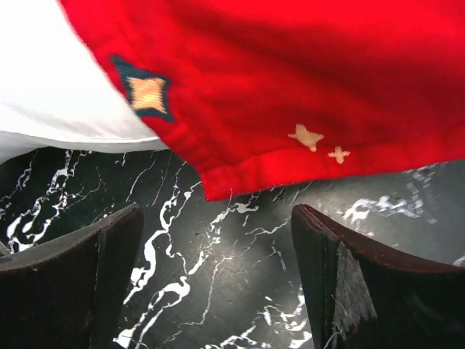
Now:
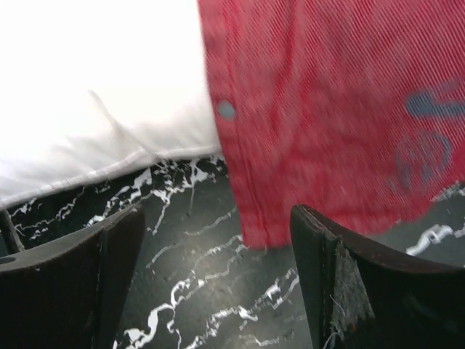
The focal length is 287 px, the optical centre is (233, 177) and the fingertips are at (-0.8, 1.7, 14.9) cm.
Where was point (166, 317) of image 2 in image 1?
[162, 244]
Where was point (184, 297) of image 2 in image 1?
[175, 216]
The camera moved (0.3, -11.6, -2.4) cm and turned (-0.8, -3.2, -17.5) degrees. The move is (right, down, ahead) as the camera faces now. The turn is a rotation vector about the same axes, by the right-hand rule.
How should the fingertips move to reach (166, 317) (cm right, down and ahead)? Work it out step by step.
Same point in image 1: (162, 244)
Lens distortion: small
With the camera's turn undone = (162, 244) rotated by (0.8, 3.2, 17.5) degrees = (163, 217)
Shift in y = 217 - 317 = -100 px
Pixels from centre = 217 - 177 = 40 px
Depth = (focal length × move down - pixels from centre × move ahead) / shift = (287 × (-11.6) - 40 × (-2.4)) / (-100) = (-3329.2 - (-96)) / (-100) = -3233.2 / (-100) = 32.3 cm
Right of the camera ≈ -7.6 cm
Down from the camera ≈ 15.9 cm
From the fingertips = (right, down, depth) - fingertips = (-7.6, 15.9, 32.3) - (-0.8, 1.7, 14.9) = (-6.8, 14.2, 17.4) cm
Is that point where the fingertips would close? no
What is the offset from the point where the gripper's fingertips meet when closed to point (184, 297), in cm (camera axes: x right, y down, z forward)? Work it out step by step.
Same point in image 1: (175, 216)
Lens distortion: small
With the camera's turn undone = (175, 216) rotated by (0.8, 3.2, 17.5) degrees = (183, 195)
Shift in y = 195 - 297 = -102 px
Pixels from centre = 195 - 177 = 18 px
Depth = (focal length × move down - pixels from centre × move ahead) / shift = (287 × (-11.6) - 18 × (-2.4)) / (-102) = (-3329.2 - (-43.2)) / (-102) = -3286 / (-102) = 32.2 cm
Right of the camera ≈ -5.5 cm
Down from the camera ≈ 13.7 cm
From the fingertips = (right, down, depth) - fingertips = (-5.5, 13.7, 32.2) - (-0.8, 1.7, 14.9) = (-4.7, 12.0, 17.3) cm
Is that point where the fingertips would close? no
